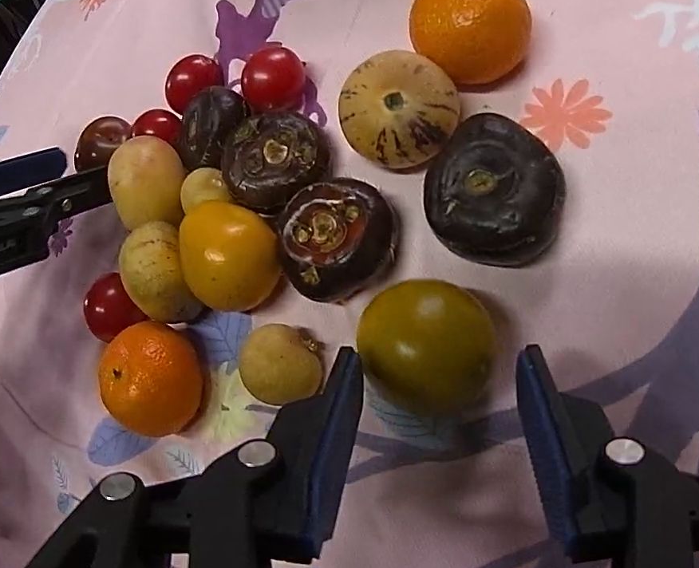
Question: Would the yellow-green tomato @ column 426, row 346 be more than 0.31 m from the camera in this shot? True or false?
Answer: false

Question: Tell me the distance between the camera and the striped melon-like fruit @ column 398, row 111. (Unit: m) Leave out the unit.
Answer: 0.15

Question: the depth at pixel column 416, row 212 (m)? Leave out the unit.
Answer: 0.17

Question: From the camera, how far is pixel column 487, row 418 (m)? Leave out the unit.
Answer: 0.14

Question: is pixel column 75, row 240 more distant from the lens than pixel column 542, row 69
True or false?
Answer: true

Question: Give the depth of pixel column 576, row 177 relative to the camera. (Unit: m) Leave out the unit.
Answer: 0.15

